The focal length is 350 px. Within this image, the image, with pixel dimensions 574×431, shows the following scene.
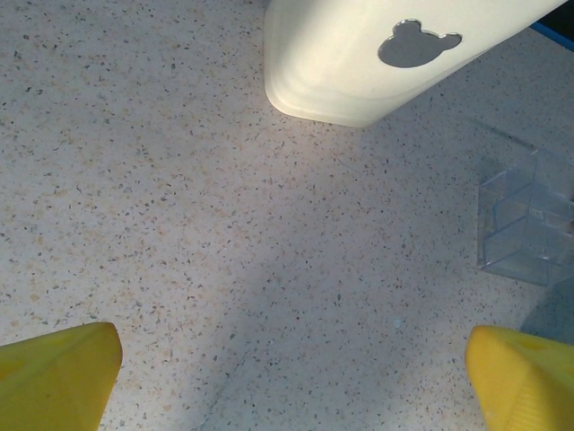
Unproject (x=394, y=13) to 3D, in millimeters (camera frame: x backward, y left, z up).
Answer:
(-189, -59, 111)

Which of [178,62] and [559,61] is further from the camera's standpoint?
[559,61]

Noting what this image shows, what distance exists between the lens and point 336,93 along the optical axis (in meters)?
0.271

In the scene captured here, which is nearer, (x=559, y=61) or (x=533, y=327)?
(x=533, y=327)

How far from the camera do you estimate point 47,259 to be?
0.224 m

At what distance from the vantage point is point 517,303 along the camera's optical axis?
374 millimetres

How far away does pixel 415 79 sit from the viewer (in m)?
0.250

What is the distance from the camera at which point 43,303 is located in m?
0.219

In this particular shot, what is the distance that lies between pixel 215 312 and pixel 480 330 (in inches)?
7.96

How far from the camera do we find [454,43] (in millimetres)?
211

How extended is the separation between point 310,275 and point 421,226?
13.0cm

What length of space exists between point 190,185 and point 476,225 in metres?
0.298

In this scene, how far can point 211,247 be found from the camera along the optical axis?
10.41 inches

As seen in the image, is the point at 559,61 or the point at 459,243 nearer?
the point at 459,243

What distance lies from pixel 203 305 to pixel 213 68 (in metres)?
0.193

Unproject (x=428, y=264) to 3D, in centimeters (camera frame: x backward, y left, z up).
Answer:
(-33.8, -13.7, -4.8)

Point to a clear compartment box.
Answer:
[528, 220]

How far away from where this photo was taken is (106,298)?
0.233 metres
